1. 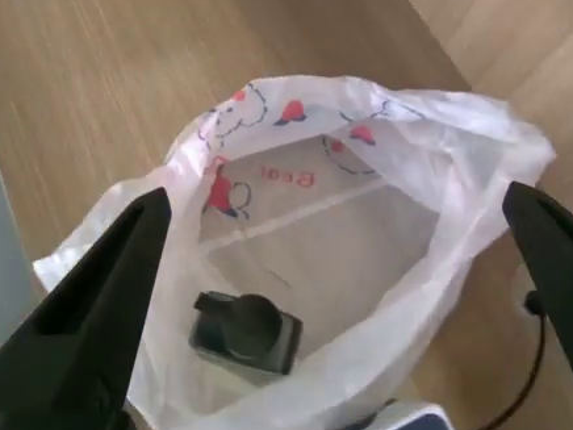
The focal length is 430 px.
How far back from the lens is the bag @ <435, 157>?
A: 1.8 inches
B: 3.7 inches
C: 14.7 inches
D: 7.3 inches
C
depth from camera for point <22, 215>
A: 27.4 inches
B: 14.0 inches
B
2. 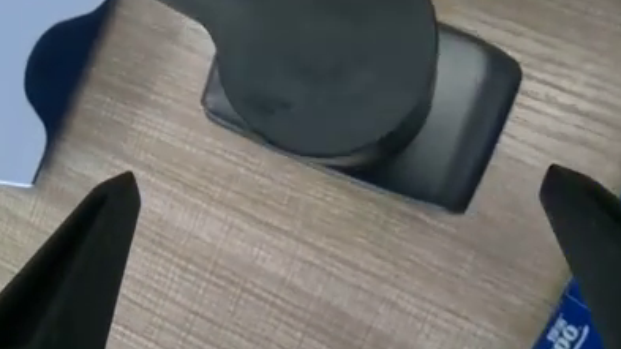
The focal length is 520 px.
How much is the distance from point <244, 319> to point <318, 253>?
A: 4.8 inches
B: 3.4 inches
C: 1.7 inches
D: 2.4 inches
C
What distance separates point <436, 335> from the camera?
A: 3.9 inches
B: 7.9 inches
B
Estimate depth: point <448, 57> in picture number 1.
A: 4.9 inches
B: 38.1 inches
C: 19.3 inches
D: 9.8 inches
C
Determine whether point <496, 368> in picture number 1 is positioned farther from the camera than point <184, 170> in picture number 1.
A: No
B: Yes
B
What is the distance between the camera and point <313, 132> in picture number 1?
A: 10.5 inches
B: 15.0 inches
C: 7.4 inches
B
